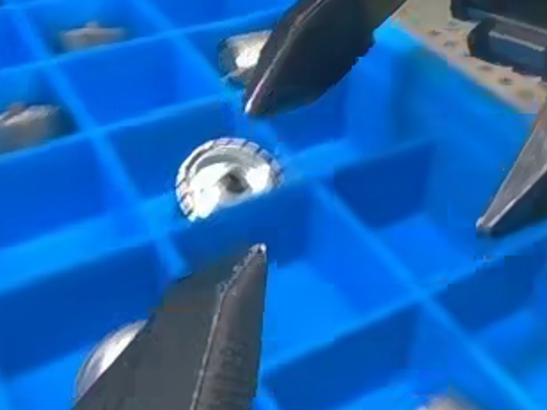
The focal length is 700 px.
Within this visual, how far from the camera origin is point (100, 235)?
24.8cm

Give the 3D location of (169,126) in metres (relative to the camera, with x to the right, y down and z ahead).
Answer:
(-0.037, -0.028, 0.254)

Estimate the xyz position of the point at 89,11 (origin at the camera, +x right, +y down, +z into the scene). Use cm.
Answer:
(-8.4, -8.9, 32.6)

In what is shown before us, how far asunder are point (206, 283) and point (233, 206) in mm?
127

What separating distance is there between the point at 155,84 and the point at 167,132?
5.2cm

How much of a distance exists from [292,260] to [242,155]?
40 millimetres

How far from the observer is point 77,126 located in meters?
0.26

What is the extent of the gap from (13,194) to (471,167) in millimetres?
153

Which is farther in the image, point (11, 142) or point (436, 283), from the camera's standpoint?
point (11, 142)

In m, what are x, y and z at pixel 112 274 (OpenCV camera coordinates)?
(-0.045, 0.020, 0.202)

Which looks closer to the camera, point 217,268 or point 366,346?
point 217,268

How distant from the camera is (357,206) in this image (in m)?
0.24

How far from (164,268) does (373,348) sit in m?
0.06

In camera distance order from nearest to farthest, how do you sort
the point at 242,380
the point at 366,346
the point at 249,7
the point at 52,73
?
1. the point at 242,380
2. the point at 366,346
3. the point at 52,73
4. the point at 249,7

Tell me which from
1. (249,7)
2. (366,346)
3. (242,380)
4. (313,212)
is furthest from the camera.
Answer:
(249,7)

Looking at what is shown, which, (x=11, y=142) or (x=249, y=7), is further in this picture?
(x=249, y=7)

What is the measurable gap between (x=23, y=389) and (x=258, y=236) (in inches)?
3.18

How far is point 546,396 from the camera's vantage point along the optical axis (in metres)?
0.19

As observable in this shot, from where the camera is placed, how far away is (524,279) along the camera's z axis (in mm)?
207

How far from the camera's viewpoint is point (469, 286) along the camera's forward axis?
0.638ft

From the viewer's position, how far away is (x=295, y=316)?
8.61 inches

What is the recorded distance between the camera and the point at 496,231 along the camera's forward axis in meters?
0.15

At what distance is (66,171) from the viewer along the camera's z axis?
0.24 m
